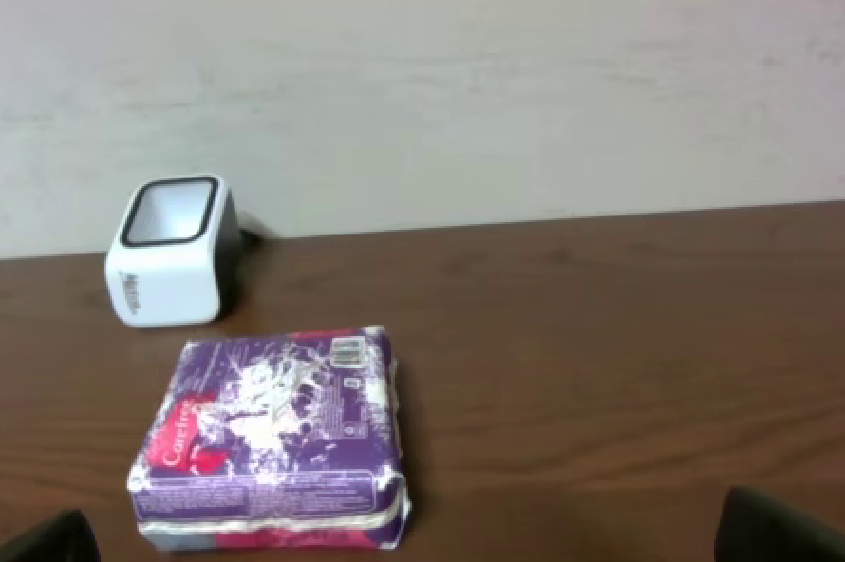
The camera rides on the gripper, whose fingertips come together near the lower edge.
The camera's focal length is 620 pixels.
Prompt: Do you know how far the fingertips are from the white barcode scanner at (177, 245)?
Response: The white barcode scanner at (177, 245) is located 42.0 centimetres from the end effector's fingertips.

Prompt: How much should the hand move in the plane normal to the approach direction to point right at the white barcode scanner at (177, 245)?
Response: The sideways and vertical offset from the gripper's axis to the white barcode scanner at (177, 245) is 16.7 centimetres left and 6.4 centimetres down.

